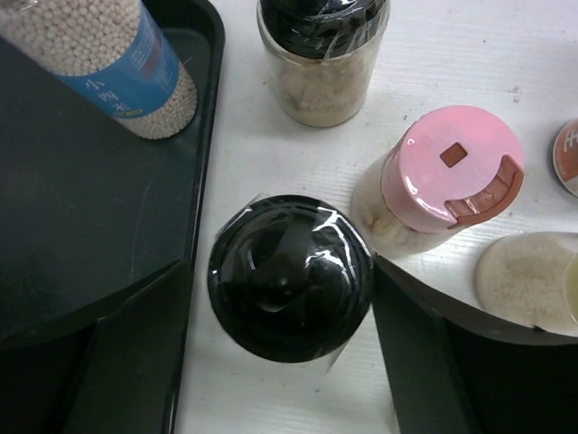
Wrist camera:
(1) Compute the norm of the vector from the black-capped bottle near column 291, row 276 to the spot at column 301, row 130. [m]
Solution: 0.159 m
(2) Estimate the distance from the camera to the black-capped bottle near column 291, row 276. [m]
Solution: 0.113 m
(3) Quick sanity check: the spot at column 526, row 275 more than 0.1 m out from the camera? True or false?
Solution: true
